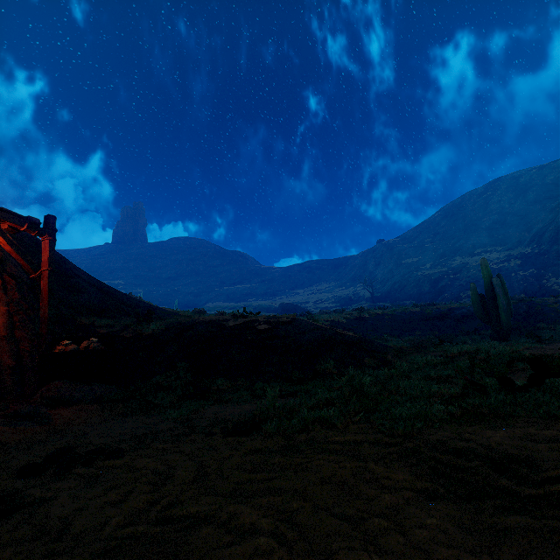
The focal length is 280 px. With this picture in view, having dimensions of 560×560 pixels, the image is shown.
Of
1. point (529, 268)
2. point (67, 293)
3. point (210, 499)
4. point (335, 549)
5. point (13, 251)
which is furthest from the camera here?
point (529, 268)

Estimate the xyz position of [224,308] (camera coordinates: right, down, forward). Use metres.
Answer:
(-14.37, 7.36, 72.44)

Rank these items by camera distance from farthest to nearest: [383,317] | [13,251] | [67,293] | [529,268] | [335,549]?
[529,268] → [383,317] → [67,293] → [13,251] → [335,549]

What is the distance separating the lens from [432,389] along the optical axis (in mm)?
3900

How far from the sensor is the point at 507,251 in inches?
1967

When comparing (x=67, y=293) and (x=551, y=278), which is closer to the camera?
(x=67, y=293)

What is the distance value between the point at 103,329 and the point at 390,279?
63.9 metres

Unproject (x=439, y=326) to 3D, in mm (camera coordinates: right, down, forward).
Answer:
(11281, 3307, 19781)

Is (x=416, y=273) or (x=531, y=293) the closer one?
(x=531, y=293)

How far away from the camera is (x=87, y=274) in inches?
488

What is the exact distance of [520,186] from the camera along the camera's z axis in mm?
67125

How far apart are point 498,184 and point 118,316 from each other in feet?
311

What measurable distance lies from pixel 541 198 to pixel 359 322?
65.4 metres

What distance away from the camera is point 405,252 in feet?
242

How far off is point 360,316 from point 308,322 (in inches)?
509

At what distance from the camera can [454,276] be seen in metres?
47.1

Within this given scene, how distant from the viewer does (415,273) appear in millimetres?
58031

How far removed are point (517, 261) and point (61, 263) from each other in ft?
180

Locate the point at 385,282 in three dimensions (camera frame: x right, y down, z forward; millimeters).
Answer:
(24877, 516, 66062)

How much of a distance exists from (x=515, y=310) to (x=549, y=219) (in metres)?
43.7

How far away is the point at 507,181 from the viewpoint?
235ft

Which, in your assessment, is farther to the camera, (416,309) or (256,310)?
(256,310)

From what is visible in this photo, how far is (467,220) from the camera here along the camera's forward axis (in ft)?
232
